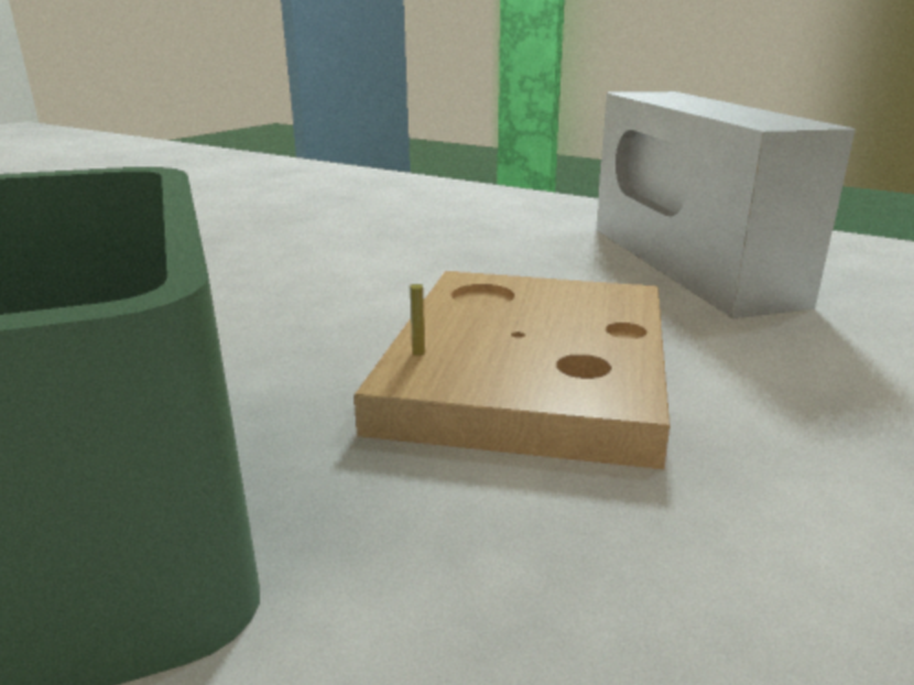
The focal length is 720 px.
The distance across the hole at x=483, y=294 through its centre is 0.027 m.
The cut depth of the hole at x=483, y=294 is 0.004 m.
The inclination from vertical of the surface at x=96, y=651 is 0 deg.
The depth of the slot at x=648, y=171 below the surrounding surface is 0.008 m.
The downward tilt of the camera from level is 25 deg.
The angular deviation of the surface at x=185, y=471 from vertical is 0 deg.
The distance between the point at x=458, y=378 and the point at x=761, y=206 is 0.160 m.
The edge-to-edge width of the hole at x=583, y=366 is 0.019 m.
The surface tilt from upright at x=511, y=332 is 88 deg.
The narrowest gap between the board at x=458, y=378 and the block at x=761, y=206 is 0.034 m.
